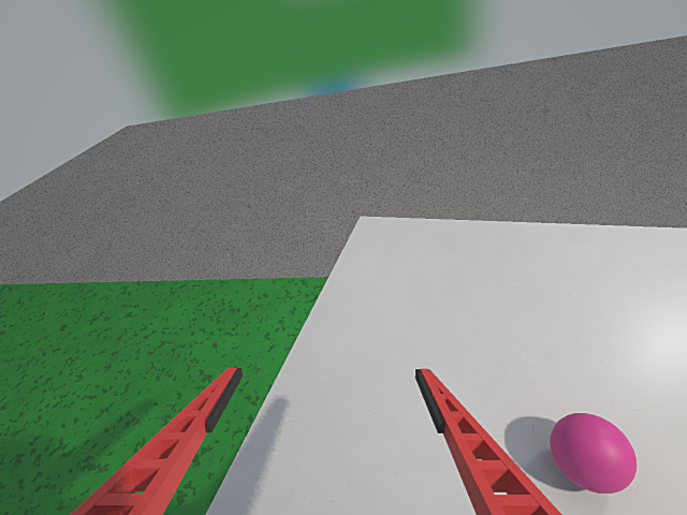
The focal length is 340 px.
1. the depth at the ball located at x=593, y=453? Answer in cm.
About 19.2 centimetres.
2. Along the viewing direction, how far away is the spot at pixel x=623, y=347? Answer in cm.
About 27.5 centimetres.
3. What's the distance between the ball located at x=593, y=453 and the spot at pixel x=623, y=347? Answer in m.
About 0.125 metres.
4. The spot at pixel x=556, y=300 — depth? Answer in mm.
About 320 millimetres.
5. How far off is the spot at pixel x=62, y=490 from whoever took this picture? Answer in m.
About 0.274 metres.
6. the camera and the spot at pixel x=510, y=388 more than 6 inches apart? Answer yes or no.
Yes.
